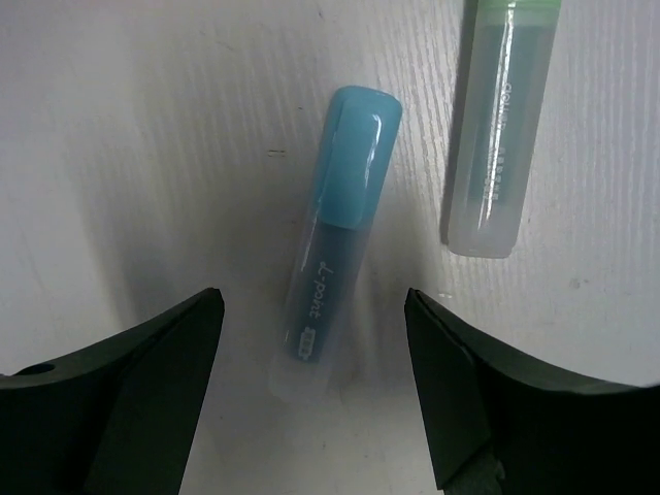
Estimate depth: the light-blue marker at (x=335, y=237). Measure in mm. The light-blue marker at (x=335, y=237) sits about 139 millimeters away.
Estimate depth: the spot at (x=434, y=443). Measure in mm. The spot at (x=434, y=443) sits about 110 millimeters away.
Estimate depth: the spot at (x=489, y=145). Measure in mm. The spot at (x=489, y=145) sits about 128 millimeters away.
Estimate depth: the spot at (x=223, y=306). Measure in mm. The spot at (x=223, y=306) sits about 153 millimeters away.
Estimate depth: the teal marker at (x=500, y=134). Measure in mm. The teal marker at (x=500, y=134) sits about 126 millimeters away.
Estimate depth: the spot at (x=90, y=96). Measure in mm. The spot at (x=90, y=96) sits about 145 millimeters away.
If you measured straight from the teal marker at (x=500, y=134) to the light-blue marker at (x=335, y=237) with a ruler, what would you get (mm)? Roughly 62 millimeters.
